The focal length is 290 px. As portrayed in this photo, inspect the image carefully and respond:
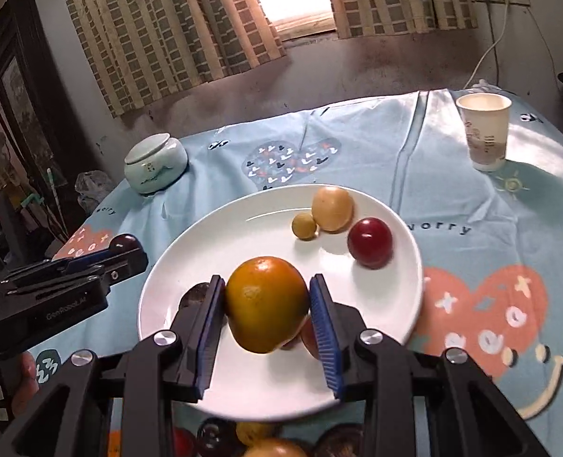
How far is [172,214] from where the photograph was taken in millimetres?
441

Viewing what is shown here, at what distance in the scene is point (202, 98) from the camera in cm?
110.1

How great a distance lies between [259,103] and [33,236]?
2714mm

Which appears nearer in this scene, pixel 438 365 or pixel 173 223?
pixel 438 365

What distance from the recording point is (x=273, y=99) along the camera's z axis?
3.442 ft

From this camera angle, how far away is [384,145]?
1.285 feet

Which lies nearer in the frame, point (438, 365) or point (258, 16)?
point (438, 365)

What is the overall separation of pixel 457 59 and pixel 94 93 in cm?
166.0

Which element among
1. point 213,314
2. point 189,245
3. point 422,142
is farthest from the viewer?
point 422,142

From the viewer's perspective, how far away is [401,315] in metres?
0.186

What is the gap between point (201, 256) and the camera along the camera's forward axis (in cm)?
31.8

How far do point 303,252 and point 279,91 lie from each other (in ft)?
2.990

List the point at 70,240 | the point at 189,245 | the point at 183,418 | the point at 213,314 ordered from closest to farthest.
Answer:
1. the point at 213,314
2. the point at 183,418
3. the point at 189,245
4. the point at 70,240

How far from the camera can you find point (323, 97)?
3.282 ft

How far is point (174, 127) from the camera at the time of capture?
1224mm

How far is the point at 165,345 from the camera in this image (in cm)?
7.0

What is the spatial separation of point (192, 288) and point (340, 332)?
0.661 feet

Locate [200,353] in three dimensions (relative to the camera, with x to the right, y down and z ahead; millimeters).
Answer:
(-22, 35, 73)

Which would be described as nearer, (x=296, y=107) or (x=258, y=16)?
(x=258, y=16)

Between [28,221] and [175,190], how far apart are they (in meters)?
3.003

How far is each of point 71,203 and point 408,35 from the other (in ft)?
6.185

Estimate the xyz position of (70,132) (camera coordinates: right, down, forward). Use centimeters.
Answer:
(-119.6, -52.4, 125.8)

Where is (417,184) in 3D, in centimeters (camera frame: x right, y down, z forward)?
(16.0, -5.0, 31.2)
